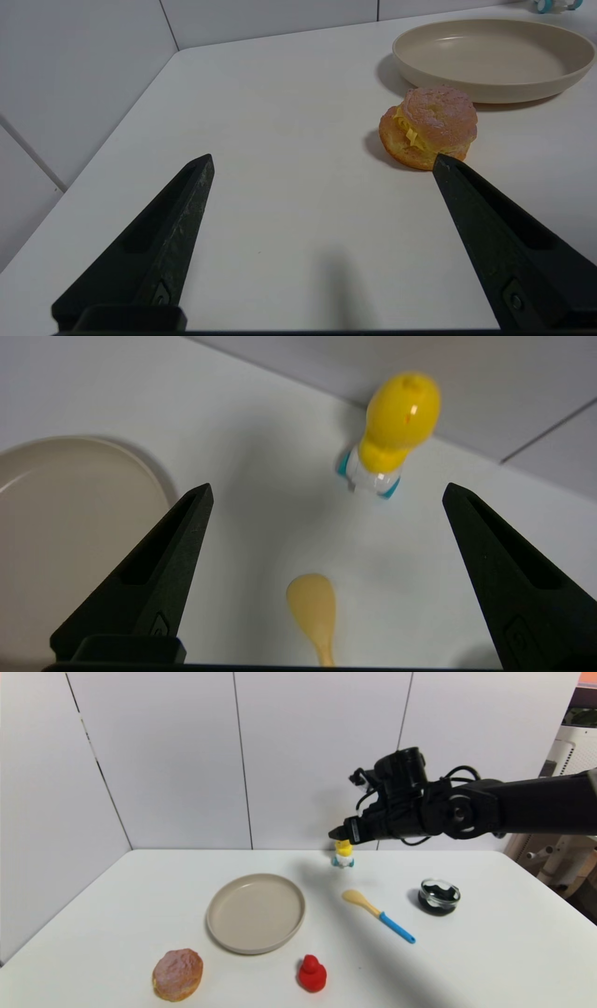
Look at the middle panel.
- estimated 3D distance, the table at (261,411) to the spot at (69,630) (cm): 30.7
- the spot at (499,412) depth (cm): 26.6
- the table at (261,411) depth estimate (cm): 34.2
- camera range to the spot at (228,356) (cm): 36.0
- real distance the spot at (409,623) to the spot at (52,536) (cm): 34.4
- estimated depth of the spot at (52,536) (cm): 28.5
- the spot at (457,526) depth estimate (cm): 11.5
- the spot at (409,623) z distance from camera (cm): 27.5
